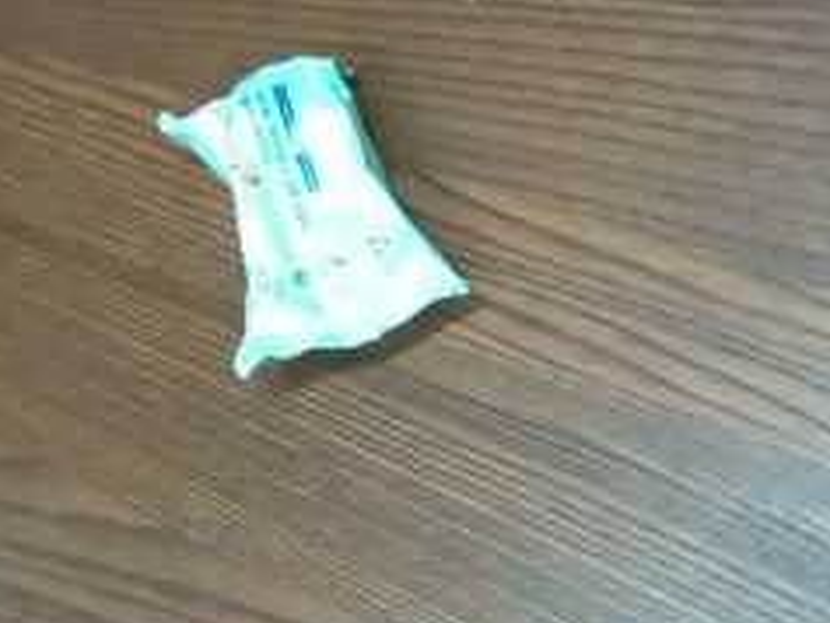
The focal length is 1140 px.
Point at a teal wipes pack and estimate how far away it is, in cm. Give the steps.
Pixel: (344, 267)
Edge pixels: (239, 87), (359, 344)
Size in pixels = √((359 − 239)² + (344 − 87)²) = 284 px
True size ≈ 10.6 cm
Depth = focal length × true size / size in pixels = 1140 × 10.6 / 284 = 42.5 cm
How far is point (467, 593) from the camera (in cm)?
39.6
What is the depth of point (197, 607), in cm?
43.9
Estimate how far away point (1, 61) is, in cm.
52.1
